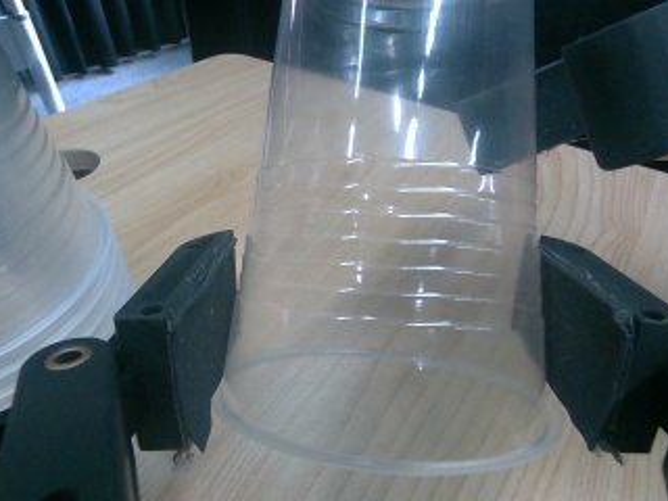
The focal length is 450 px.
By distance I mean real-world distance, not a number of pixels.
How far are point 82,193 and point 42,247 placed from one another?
0.021m

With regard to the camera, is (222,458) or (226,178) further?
(226,178)

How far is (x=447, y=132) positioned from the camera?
0.082 metres

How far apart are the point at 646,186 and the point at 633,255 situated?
88mm

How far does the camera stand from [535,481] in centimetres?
16.0

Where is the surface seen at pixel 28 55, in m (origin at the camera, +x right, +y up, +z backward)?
(-0.932, 0.595, -1.376)

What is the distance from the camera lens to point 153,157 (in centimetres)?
32.9

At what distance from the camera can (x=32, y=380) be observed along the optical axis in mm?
61

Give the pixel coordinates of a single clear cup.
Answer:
[395,303]

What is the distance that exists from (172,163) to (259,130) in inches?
3.05

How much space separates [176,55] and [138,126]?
2153 millimetres

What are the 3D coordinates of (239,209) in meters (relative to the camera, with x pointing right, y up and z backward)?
(-0.059, 0.025, -0.281)

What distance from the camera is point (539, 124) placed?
0.142 m

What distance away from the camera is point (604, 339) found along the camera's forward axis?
68 mm

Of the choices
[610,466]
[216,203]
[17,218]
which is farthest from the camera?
[216,203]

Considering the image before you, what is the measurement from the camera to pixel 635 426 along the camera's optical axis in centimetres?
7.0

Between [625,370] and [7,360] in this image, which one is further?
[7,360]

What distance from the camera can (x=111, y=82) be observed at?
1.966 metres
